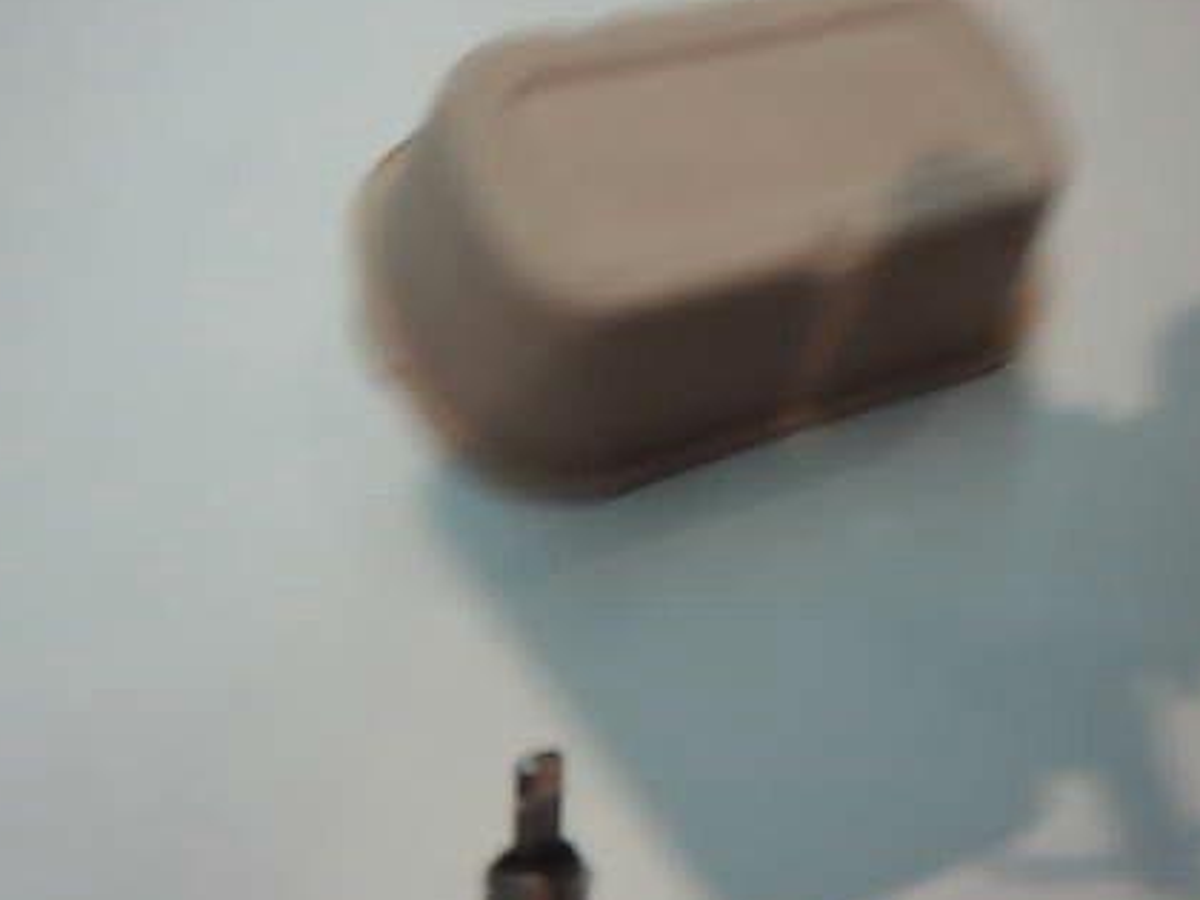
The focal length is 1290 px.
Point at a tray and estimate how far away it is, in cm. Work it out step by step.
Pixel: (712, 230)
Edge pixels: (363, 301), (1060, 176)
Span in the image = sqrt((1060 - 363)^2 + (301 - 176)^2) = 708 px
True span ≈ 17.5 cm
Distance = focal length * true span / span in the image = 1290 * 17.5 / 708 = 31.9 cm
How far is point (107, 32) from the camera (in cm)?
33.9
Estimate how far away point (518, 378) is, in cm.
29.2
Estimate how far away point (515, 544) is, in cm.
30.4
